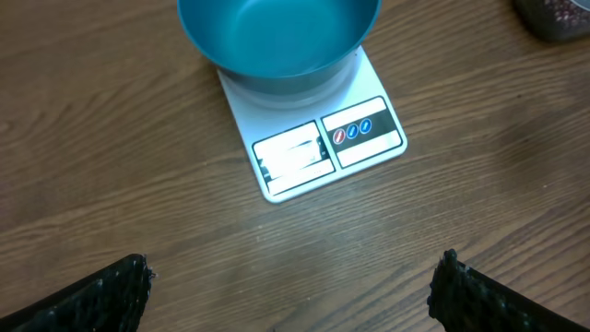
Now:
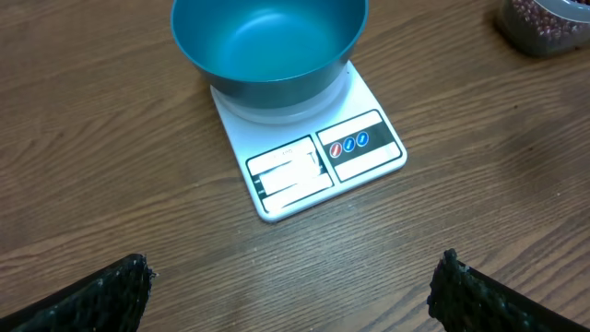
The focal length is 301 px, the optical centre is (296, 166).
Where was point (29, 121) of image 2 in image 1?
[35, 91]
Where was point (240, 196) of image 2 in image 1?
[246, 177]
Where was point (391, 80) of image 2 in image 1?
[399, 62]
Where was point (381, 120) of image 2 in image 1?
[385, 107]
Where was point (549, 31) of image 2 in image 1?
[567, 17]
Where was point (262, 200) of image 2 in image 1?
[267, 183]
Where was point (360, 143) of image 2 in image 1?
[363, 130]
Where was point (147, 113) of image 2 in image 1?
[152, 88]
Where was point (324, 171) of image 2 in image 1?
[326, 156]
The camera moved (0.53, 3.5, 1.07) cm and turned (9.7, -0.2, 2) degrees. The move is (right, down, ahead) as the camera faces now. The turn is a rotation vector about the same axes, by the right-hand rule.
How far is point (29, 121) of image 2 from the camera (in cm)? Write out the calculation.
In image 1: (35, 91)
Lens distortion: small
With the camera's turn undone = (35, 91) rotated by (-9.7, 0.2, -2) degrees = (42, 152)
Parallax in y = 152 - 121 = 31 px
Pixels from centre = 152 - 166 = -14 px
Depth = (focal length * move down - pixels from centre * move ahead) / parallax = (301 * 3.5 - (-14) * 1.07) / 31 = (1053.5 - (-14.98)) / 31 = 1068.48 / 31 = 34.5 cm
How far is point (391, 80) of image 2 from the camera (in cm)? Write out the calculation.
In image 1: (399, 62)
Lens distortion: small
With the camera's turn undone = (399, 62) rotated by (-9.7, 0.2, -2) degrees = (393, 113)
Parallax in y = 113 - 80 = 33 px
Pixels from centre = 113 - 166 = -53 px
Depth = (focal length * move down - pixels from centre * move ahead) / parallax = (301 * 3.5 - (-53) * 1.07) / 33 = (1053.5 - (-56.71)) / 33 = 1110.21 / 33 = 33.6 cm
